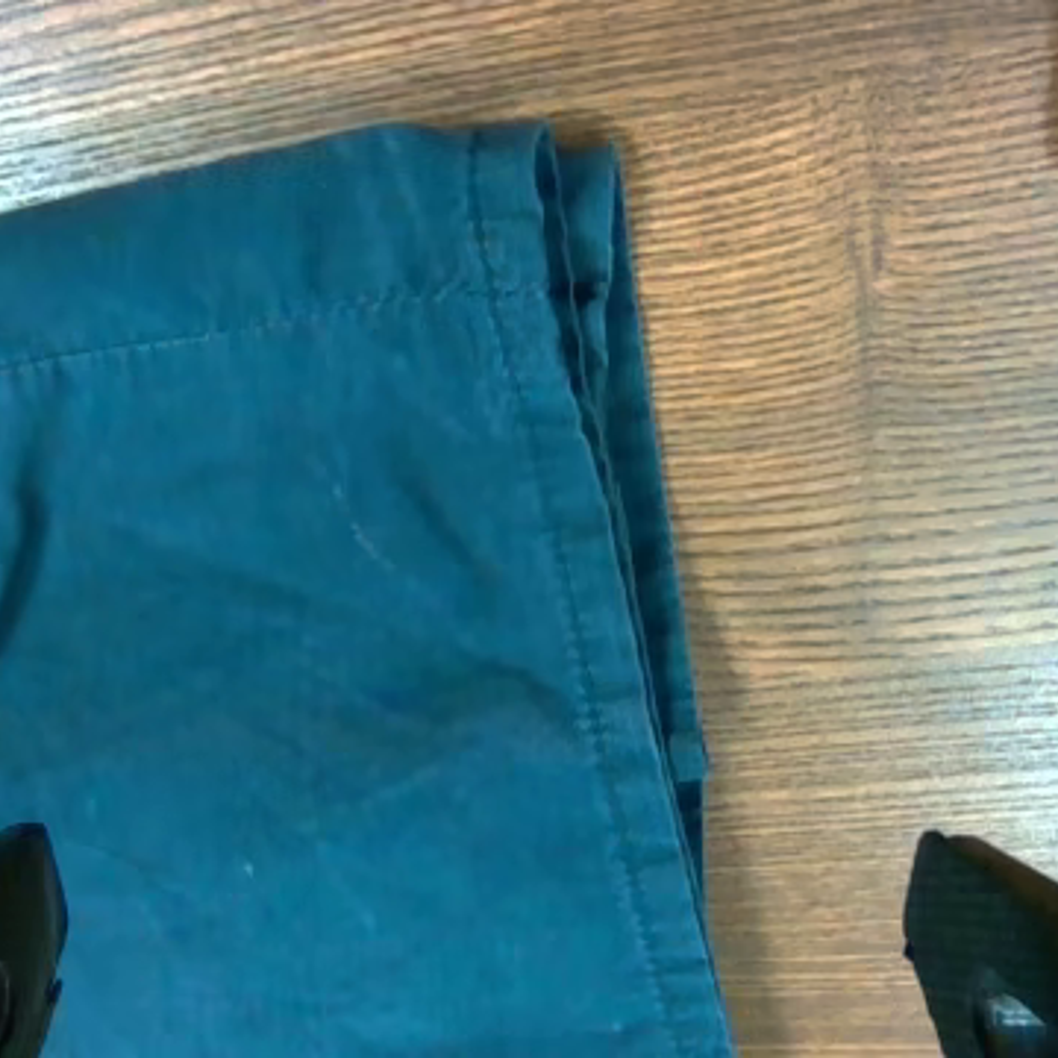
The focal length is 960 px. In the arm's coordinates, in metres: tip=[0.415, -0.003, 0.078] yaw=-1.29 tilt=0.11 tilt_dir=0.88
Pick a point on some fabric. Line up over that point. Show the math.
Fabric: pixel (124, 530)
Spot straight below the gripper: (537, 561)
Error right in the picture ≈ -0.079 m
Error up in the picture ≈ 0.003 m
Picture right, in the arm's axes = (cos(yaw), sin(yaw)) = (cos(-1.29), sin(-1.29)) = (0.277, -0.961)
Picture up, in the arm's axes = (-sin(yaw), cos(yaw)) = (0.961, 0.277)
Move = error right × picture right + error up × picture up = -0.079 × (0.277, -0.961) + 0.003 × (0.961, 0.277) = (-0.019, 0.077) m
Target = tip + move = (0.415, -0.003) + (-0.019, 0.077) = (0.396, 0.074) m
Length of the move = √((-0.019)² + 0.077²) = 0.079 m
Lined up before moving (within 0.02 m)? 0.079 ≥ 0.02, so no
